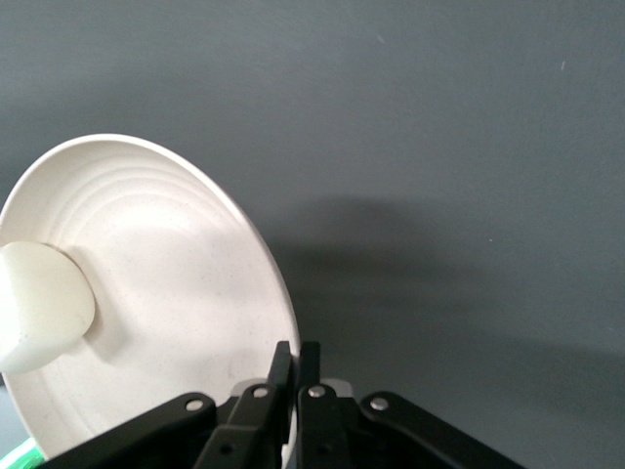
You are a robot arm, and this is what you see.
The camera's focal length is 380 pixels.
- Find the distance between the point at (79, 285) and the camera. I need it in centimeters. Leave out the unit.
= 20.3
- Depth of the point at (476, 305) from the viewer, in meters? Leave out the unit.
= 0.259
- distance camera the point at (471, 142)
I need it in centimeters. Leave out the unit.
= 23.5
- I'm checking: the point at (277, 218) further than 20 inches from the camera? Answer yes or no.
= no
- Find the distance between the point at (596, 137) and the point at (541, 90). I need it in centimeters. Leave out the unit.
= 4.0
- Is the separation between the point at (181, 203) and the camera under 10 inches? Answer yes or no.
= yes
